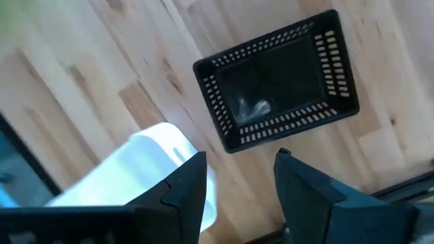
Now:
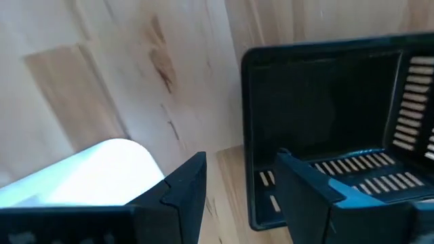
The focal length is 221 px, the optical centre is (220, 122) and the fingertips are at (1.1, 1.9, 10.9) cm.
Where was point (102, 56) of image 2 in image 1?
[146, 83]
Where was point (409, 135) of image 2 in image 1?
[339, 86]
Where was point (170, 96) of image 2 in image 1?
[181, 96]
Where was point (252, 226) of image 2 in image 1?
[226, 151]
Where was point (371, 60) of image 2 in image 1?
[287, 46]
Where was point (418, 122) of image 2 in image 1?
[342, 75]
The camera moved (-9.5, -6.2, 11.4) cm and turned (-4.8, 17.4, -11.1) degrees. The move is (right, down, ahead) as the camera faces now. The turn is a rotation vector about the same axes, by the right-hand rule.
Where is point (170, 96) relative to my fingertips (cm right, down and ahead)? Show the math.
In image 1: (181, 96)
Lens distortion: small
Corrected for the turn = (181, 96) rotated by (4.8, -17.4, 11.1) degrees = (113, 58)
Shift in x = 113 - 170 = -57 px
Pixels from centre = 113 - 220 = -107 px
Depth = (focal length * move right - pixels from centre * move ahead) / shift = (221 * (-9.5) - (-107) * 11.4) / (-57) = (-2099.5 - (-1219.8)) / (-57) = -879.7 / (-57) = 15.4 cm
Right of the camera = (x - centre x) * depth / focal length = (170 - 220) * 15.4 / 221 = -3.5 cm
Down from the camera = (y - centre y) * depth / focal length = (96 - 122) * 15.4 / 221 = -1.8 cm
Offset = (right, down, depth) - fingertips = (-3.5, -1.8, 15.4) - (1.1, 1.9, 10.9) = (-4.6, -3.7, 4.5) cm
Between the fingers? no
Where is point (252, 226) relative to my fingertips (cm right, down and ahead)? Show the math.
In image 1: (226, 151)
Lens distortion: small
Corrected for the turn = (226, 151) rotated by (4.8, -17.4, 11.1) degrees = (154, 127)
Shift in y = 127 - 226 = -99 px
Pixels from centre = 127 - 122 = 5 px
Depth = (focal length * move down - pixels from centre * move ahead) / shift = (221 * (-6.2) - 5 * 11.4) / (-99) = (-1370.2 - 57) / (-99) = -1427.2 / (-99) = 14.4 cm
Right of the camera = (x - centre x) * depth / focal length = (252 - 220) * 14.4 / 221 = 2.1 cm
Down from the camera = (y - centre y) * depth / focal length = (226 - 122) * 14.4 / 221 = 6.8 cm
Offset = (right, down, depth) - fingertips = (2.1, 6.8, 14.4) - (1.1, 1.9, 10.9) = (1.0, 4.9, 3.5) cm
Between the fingers? no
